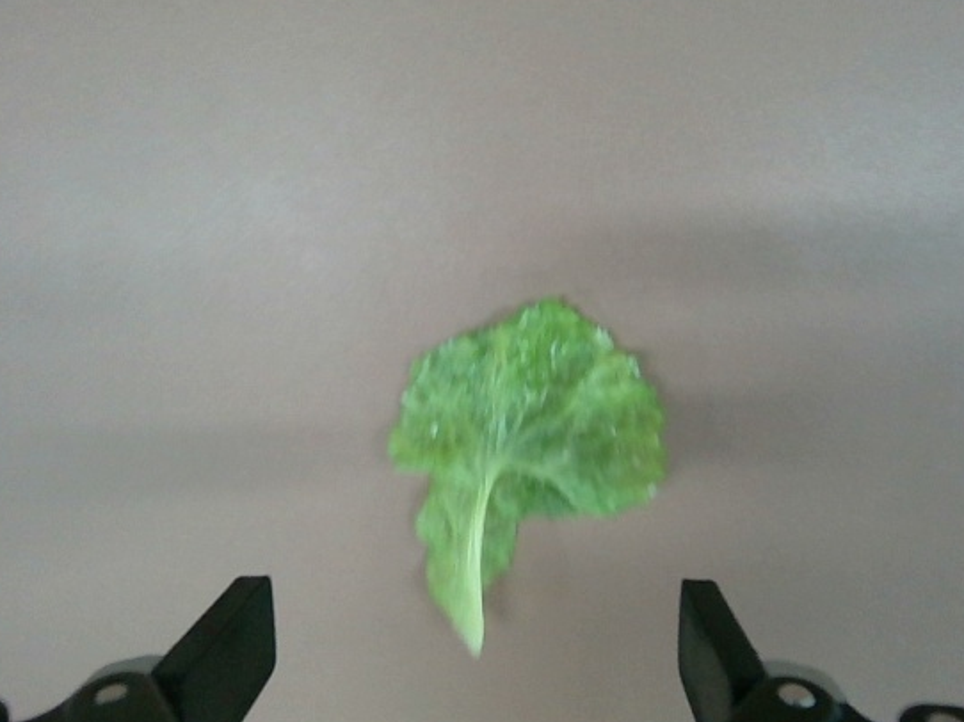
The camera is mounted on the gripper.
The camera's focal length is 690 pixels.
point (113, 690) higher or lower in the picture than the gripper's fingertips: Lower.
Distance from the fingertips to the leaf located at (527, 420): 16.8 cm.
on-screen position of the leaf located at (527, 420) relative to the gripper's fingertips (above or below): Above.
